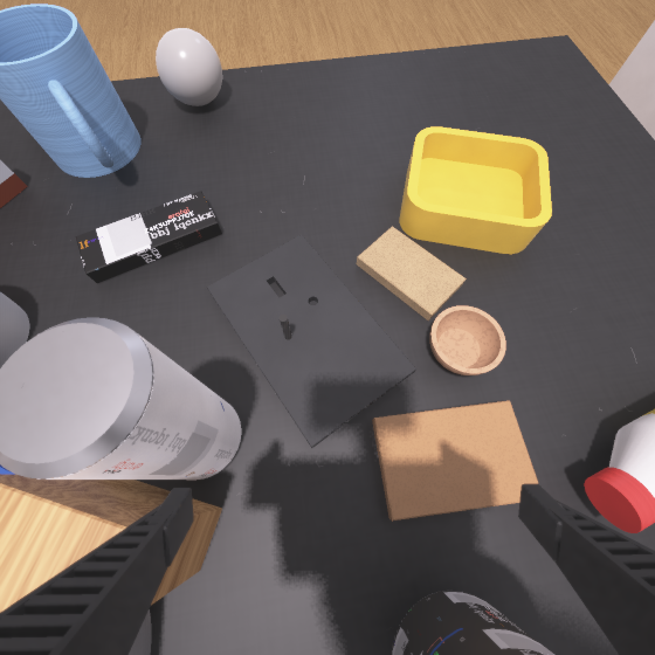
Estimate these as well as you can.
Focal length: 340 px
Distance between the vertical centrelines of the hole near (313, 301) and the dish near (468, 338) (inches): 5 inches
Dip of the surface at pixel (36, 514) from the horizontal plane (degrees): 0°
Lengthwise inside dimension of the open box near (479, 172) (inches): 4 inches
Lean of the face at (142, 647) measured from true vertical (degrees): 0°
